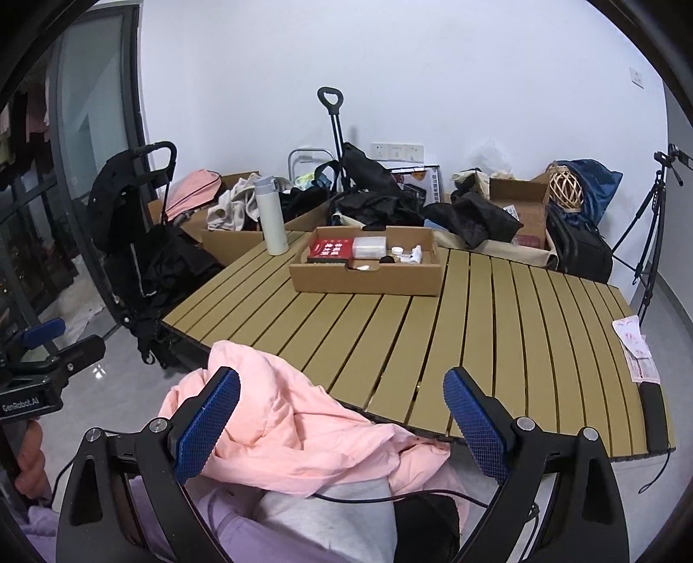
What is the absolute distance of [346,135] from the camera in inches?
44.64

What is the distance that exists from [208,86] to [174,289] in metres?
1.394

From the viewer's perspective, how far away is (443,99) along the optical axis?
85.3cm

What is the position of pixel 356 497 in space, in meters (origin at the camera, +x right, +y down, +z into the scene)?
(0.015, 0.221, 0.227)

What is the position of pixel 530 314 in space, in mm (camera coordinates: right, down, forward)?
(384, 42, 444)

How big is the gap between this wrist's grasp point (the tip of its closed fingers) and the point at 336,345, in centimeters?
31.6

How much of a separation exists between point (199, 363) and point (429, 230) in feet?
3.371

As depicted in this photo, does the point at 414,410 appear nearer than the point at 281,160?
Yes

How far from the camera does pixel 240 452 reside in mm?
246

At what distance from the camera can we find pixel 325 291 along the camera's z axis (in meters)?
0.563

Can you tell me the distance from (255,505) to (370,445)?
18.0cm

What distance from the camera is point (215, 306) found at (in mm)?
569

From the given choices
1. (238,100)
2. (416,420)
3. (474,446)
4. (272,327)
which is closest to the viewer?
(474,446)

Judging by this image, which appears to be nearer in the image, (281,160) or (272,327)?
(272,327)

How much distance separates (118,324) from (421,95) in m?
2.176

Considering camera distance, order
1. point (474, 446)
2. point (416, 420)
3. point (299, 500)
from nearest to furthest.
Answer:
point (474, 446) → point (299, 500) → point (416, 420)

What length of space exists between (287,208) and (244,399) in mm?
812

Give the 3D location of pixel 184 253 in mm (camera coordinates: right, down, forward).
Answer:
(-604, -152, 884)

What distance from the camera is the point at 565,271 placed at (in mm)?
555

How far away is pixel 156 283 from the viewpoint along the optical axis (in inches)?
33.36

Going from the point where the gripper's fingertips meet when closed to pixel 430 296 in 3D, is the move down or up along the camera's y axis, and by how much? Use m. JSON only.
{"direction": "up", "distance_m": 0.032}

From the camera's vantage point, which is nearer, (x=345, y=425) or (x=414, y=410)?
(x=345, y=425)

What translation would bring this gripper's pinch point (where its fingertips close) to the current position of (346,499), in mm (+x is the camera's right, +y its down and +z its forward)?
(4, 185, 94)

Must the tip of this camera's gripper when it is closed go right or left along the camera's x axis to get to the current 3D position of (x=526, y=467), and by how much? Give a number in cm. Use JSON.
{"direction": "right", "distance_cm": 4.8}

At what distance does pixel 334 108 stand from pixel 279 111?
0.510 meters

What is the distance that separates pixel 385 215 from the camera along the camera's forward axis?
0.831m

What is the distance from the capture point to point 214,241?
1.015m
